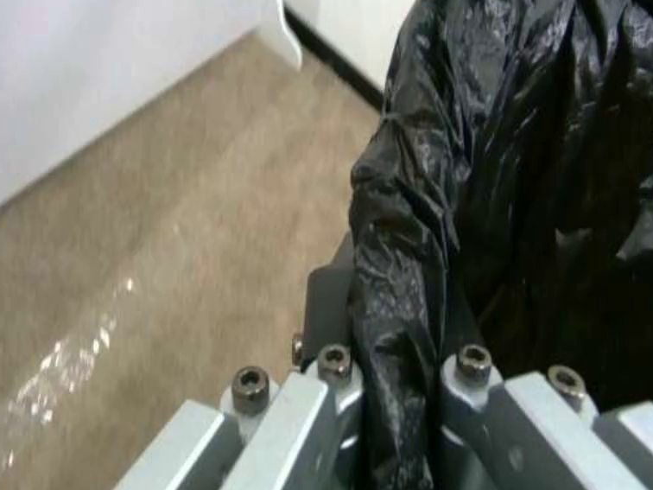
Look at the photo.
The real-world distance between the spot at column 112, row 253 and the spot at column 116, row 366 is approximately 13.5 centimetres.
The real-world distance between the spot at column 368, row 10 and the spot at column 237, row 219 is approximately 64.3 centimetres.
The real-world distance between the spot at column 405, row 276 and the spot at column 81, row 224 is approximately 61.4 centimetres.
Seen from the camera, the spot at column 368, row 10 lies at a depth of 113.2 centimetres.
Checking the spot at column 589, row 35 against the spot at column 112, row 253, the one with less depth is the spot at column 589, row 35.
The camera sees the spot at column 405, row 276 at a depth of 10.3 centimetres.
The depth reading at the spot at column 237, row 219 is 74.4 centimetres.
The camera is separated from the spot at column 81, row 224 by 59.7 centimetres.
